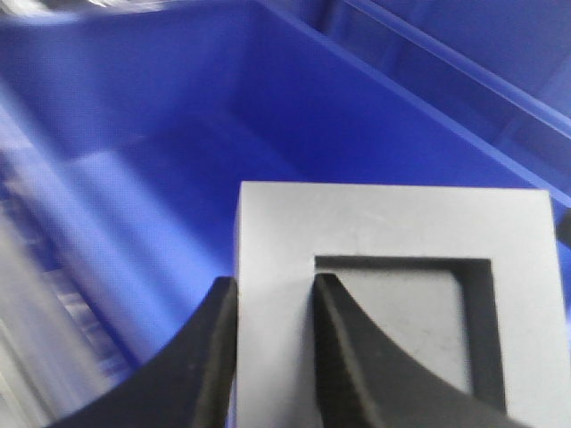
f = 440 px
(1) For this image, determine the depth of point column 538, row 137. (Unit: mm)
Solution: Estimated at 548mm.
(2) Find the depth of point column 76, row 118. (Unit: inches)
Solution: About 18.5in.
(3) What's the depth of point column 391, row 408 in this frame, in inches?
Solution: The depth is 2.5in.
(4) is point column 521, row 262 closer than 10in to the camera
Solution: Yes.
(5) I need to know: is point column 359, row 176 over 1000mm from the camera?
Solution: No.
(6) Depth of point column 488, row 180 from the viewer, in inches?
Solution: 16.9in from the camera.
